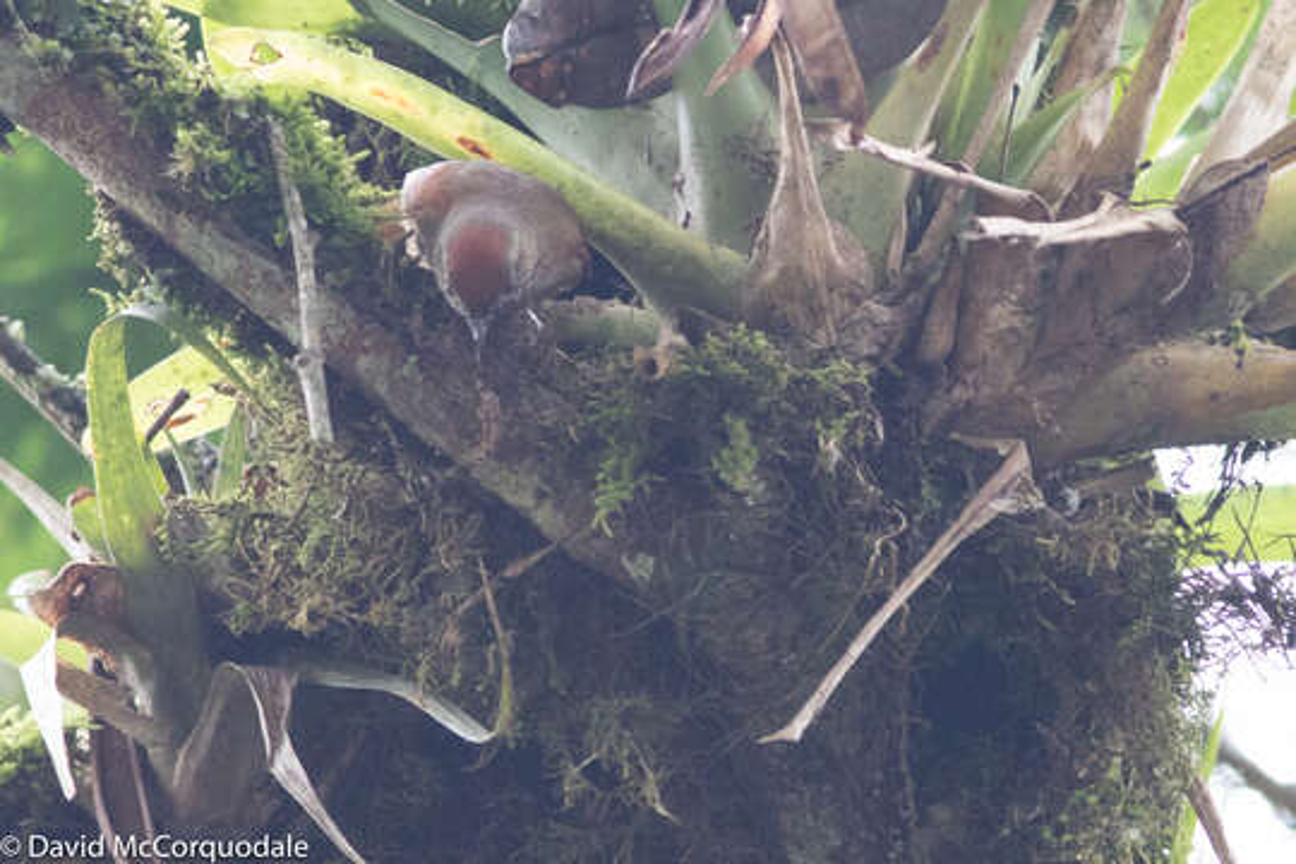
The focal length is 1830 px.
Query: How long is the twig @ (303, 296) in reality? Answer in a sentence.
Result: I make the twig @ (303, 296) about 11.3 cm.
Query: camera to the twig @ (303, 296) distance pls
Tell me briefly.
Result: Roughly 65.0 cm from the viewpoint.
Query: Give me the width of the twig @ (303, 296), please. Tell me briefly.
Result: Best guess: 0.7 cm.
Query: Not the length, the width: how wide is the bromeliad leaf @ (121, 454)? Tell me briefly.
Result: 2.2 cm, roughly.
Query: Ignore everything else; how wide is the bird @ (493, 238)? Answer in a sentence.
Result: I'd put it at 7.1 cm.
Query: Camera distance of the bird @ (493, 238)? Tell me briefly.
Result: 64.3 cm or so.
